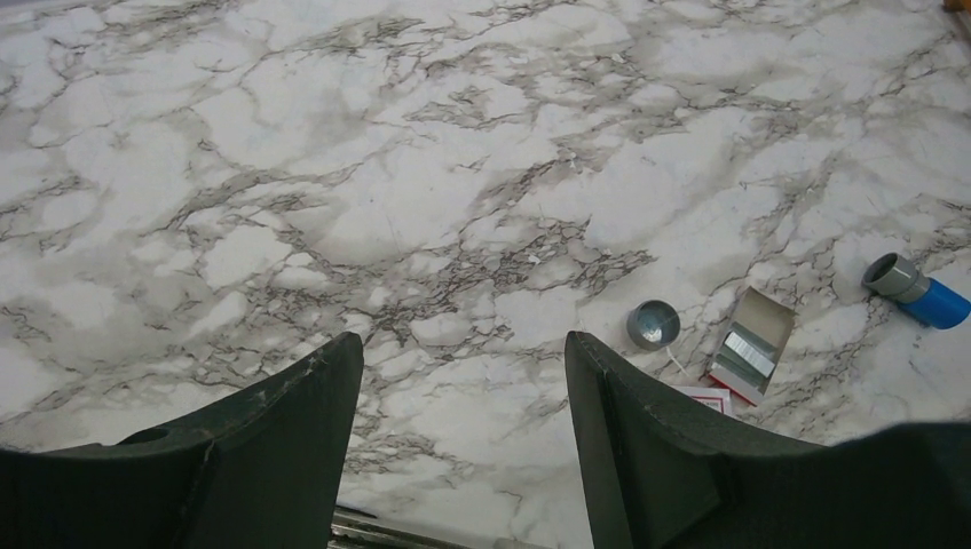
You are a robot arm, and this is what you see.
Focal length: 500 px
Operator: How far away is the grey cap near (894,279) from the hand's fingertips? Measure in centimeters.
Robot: 35.9
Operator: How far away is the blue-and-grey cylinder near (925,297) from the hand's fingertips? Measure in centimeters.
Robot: 37.5
